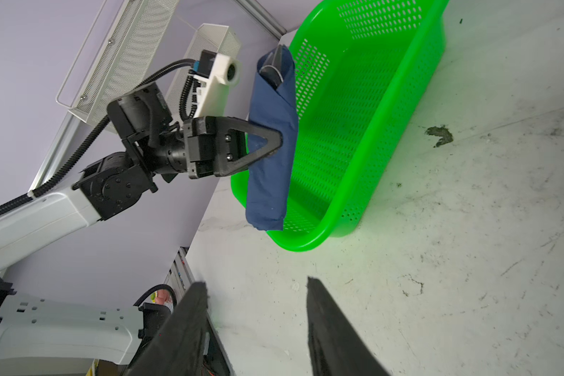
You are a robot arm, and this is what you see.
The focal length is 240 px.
How far across, left or right, is the dark stain at [440, 131] from the jaws in centimetres? Number only. Use signs: + is right. 23.3
Forward distance along the gripper's pointing direction, fingertips to the dark stain at [440, 131] in centimetres? Number only. 21.1
